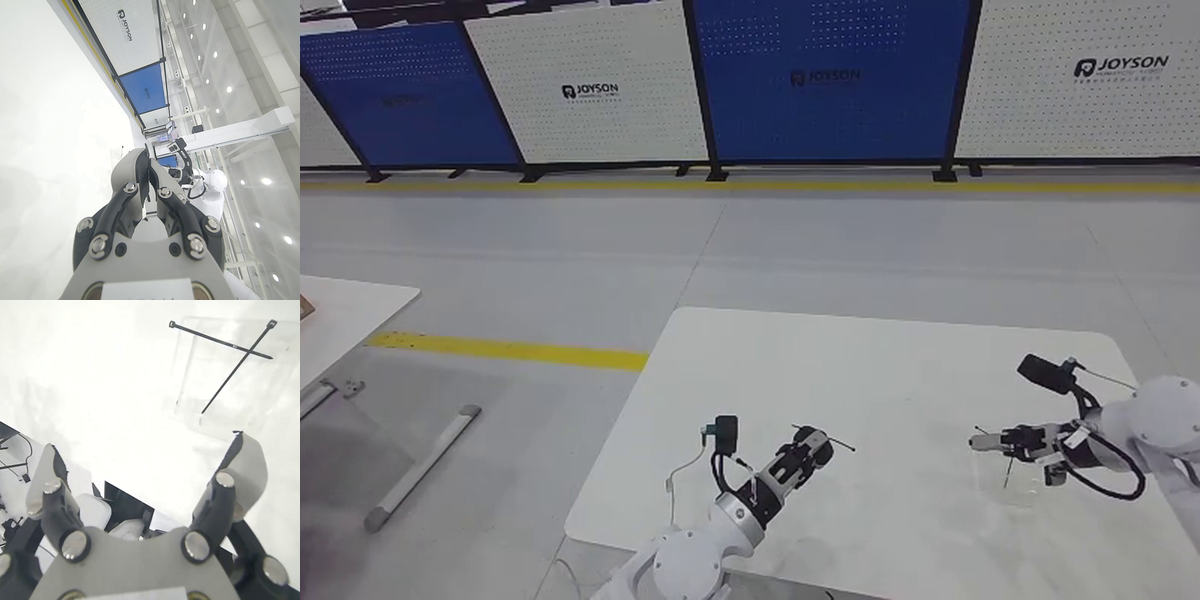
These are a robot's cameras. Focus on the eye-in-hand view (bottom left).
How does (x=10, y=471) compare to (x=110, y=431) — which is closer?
(x=110, y=431)

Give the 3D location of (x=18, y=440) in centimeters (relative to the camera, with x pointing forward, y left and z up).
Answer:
(215.5, 189.5, 13.1)

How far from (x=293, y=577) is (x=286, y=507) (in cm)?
10.7

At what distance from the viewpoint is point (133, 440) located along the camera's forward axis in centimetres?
25.9

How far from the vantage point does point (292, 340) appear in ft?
0.448

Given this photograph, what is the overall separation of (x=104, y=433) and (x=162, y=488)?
0.455ft

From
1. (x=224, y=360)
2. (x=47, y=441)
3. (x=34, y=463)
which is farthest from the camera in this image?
(x=34, y=463)

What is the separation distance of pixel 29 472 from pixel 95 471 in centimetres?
281.6

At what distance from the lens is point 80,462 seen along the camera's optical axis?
35.3cm

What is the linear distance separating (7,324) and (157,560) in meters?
0.489

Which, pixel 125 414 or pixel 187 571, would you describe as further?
pixel 125 414

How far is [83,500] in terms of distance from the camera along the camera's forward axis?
1.824ft

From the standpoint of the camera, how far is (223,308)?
146mm

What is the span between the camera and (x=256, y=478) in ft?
0.274

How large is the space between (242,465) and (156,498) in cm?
21.6

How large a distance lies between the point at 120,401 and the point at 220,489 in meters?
0.205

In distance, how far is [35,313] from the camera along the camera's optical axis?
249 millimetres

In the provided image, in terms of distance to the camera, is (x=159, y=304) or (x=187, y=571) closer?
(x=187, y=571)

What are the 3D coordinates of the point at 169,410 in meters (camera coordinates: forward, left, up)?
(0.212, -0.027, 0.054)

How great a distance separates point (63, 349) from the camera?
25.2 centimetres

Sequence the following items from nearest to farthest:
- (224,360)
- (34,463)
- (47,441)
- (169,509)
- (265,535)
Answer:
(224,360), (265,535), (169,509), (47,441), (34,463)

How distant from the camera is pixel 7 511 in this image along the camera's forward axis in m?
3.920

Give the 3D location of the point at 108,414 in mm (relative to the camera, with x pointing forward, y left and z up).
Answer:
(264, 70, 61)
